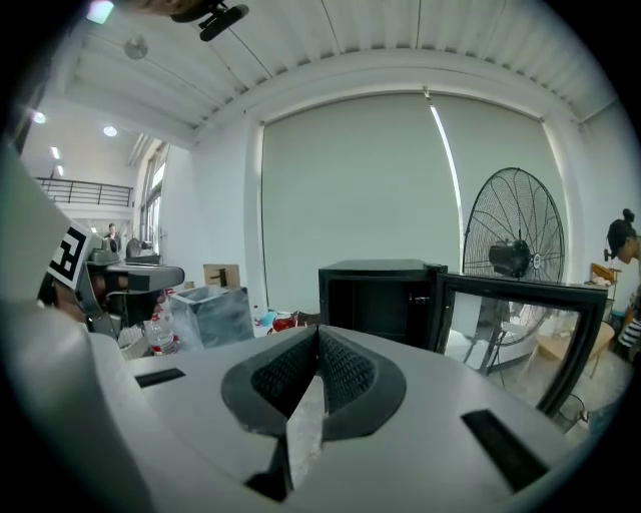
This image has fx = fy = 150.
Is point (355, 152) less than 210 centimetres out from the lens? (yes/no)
Yes.
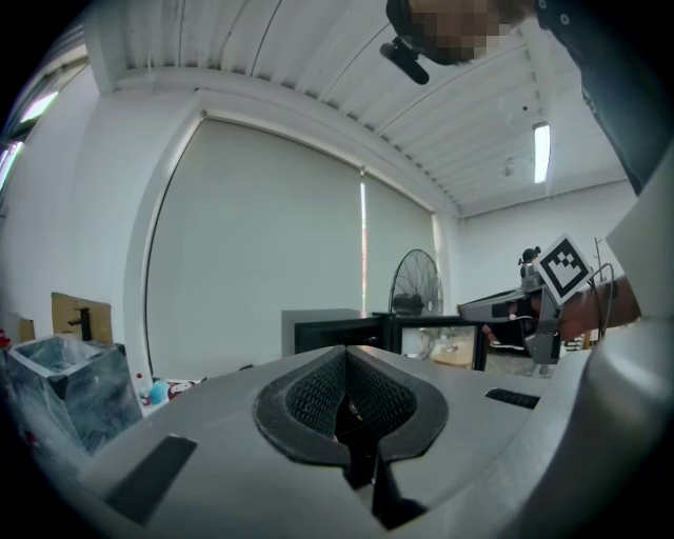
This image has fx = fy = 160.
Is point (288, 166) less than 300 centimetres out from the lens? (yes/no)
Yes.
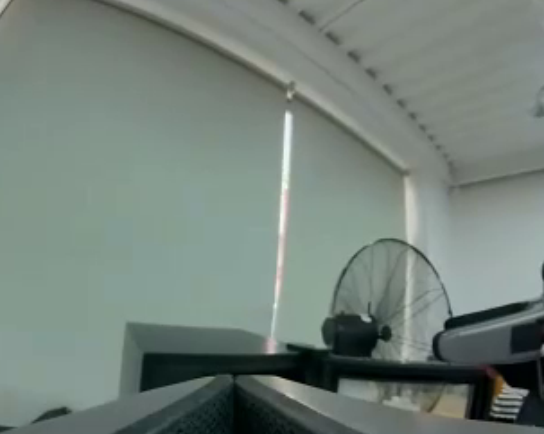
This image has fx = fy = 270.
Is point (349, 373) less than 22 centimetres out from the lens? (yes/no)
No.
